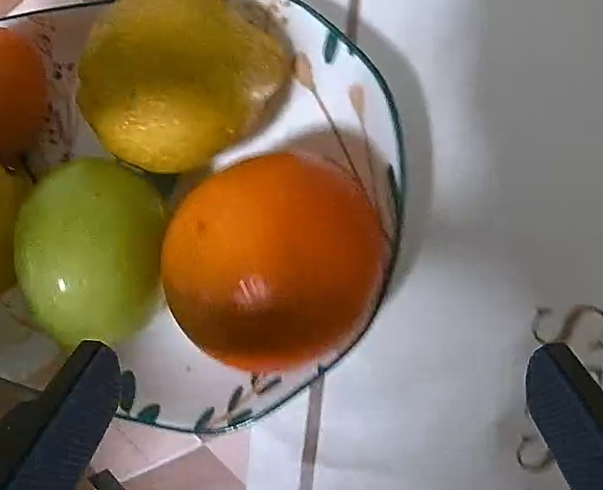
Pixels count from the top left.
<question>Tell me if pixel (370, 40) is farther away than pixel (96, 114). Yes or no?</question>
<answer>yes</answer>
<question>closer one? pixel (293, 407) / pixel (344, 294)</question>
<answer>Pixel (344, 294).</answer>
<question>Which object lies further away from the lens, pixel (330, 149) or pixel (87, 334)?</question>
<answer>That's pixel (330, 149).</answer>
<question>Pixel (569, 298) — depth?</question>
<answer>16.7 cm, roughly.</answer>
